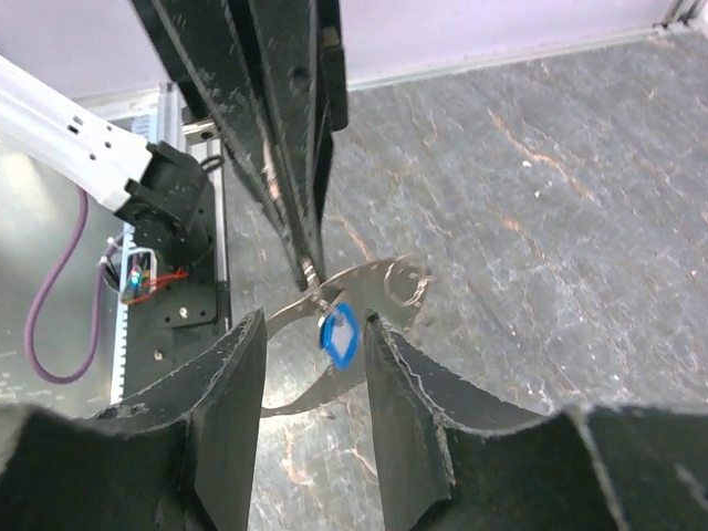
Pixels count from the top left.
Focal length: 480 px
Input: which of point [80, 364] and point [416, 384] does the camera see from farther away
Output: point [80, 364]
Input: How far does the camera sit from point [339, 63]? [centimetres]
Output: 20.1
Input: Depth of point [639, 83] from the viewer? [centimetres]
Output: 67.0
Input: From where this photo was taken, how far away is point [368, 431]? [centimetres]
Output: 45.8
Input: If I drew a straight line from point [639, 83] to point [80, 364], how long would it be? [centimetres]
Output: 78.7
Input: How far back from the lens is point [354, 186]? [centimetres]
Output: 60.2
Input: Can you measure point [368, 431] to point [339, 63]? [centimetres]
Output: 35.5
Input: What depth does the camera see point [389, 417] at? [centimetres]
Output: 9.7
